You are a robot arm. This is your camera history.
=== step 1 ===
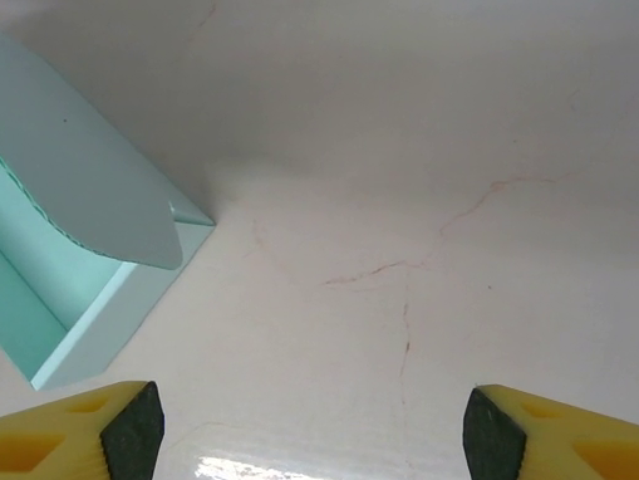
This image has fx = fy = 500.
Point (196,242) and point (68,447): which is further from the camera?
point (196,242)
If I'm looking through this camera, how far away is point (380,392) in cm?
21.2
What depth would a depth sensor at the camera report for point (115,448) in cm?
7.5
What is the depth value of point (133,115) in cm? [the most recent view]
25.5
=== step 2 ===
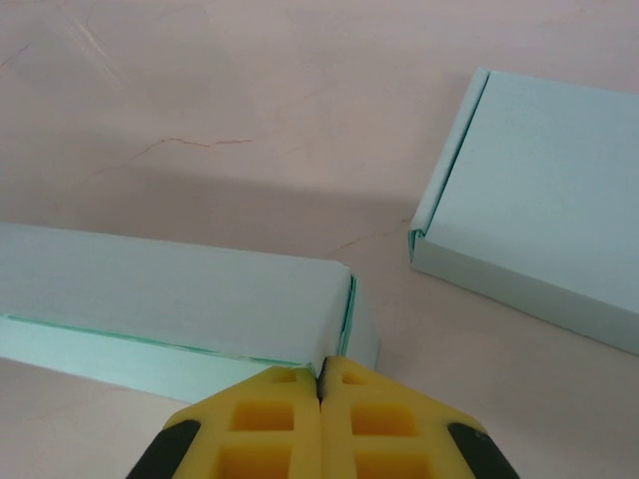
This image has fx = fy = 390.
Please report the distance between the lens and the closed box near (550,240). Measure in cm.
15.8
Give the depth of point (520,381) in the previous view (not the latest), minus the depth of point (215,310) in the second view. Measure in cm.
9.7
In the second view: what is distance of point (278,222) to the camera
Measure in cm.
23.4
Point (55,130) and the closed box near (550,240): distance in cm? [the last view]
34.8
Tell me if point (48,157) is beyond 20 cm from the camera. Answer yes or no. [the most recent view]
Yes.
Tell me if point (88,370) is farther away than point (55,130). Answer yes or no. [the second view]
No.
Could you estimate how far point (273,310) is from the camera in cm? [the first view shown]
22.7
